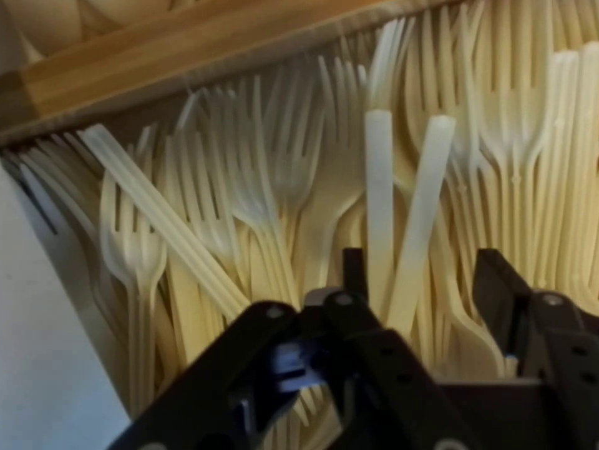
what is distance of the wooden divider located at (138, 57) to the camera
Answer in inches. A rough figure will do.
~5 inches
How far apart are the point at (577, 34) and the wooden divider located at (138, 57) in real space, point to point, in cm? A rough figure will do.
~14 centimeters
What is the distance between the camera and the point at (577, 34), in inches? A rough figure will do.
~6 inches
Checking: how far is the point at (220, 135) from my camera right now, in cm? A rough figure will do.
~18 centimeters
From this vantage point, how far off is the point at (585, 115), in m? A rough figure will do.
~0.15 meters
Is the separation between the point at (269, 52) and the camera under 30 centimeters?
Yes
